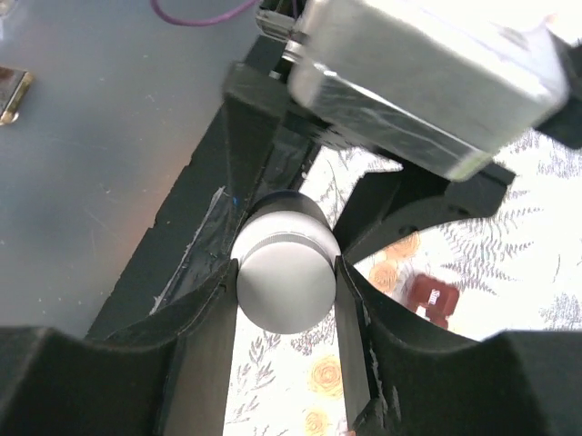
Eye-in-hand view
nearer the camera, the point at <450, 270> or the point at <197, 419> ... the point at <197, 419>
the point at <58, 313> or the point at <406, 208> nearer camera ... the point at <406, 208>
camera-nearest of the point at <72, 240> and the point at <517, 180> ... the point at <517, 180>
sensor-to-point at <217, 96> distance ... 17 inches
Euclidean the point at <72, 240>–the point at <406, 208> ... 16 inches
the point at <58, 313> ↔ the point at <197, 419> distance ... 15 inches
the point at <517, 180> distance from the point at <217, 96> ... 13 inches
